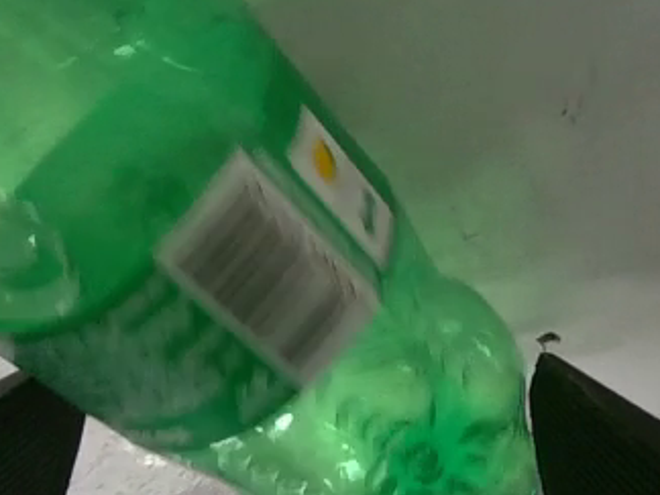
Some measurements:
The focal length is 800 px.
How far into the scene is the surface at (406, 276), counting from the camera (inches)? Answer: The surface at (406, 276) sits about 4.9 inches away.
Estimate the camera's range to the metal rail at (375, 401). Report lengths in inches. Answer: No metal rail in view, so I can't say.
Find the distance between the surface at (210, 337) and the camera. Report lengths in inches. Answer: Looks like 3.9 inches.
